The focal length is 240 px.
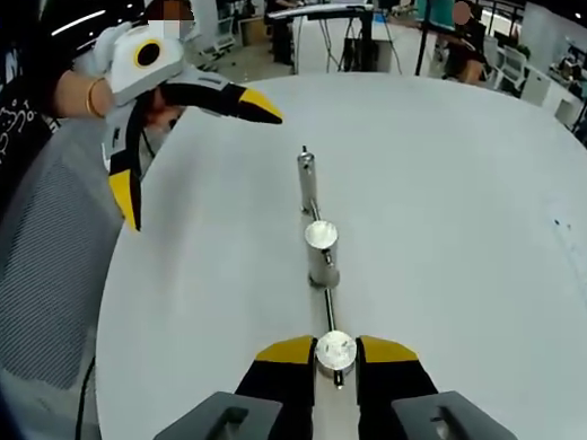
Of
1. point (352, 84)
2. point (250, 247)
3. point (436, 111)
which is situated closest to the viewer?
point (250, 247)

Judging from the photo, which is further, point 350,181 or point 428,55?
point 428,55

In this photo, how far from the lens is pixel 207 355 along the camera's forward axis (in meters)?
0.157

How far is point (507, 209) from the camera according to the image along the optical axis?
0.201m

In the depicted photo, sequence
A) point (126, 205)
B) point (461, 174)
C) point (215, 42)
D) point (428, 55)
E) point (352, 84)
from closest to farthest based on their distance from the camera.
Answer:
point (126, 205) < point (461, 174) < point (352, 84) < point (428, 55) < point (215, 42)

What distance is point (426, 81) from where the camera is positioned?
44.6 cm

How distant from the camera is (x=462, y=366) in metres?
0.122

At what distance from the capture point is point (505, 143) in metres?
0.282

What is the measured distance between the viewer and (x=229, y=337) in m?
0.165

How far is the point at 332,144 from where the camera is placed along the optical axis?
0.294 m

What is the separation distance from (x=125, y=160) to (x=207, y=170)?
5.71 inches

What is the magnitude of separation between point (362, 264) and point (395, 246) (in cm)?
3.5

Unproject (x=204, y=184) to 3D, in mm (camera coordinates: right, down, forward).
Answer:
(-109, -44, 277)

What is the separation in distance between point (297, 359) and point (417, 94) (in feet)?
1.656

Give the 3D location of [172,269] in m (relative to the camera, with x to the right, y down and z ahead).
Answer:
(-0.120, 0.046, 0.210)

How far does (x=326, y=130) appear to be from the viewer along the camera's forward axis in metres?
0.318

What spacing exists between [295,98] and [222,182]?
0.754 ft

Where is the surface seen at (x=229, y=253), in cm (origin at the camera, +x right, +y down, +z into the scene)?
(-5.9, 3.0, 21.3)

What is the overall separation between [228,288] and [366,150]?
224 mm

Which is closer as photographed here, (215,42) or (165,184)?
(165,184)

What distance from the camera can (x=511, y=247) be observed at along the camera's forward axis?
172 mm

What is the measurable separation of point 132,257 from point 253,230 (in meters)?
0.149

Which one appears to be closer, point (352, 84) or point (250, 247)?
point (250, 247)
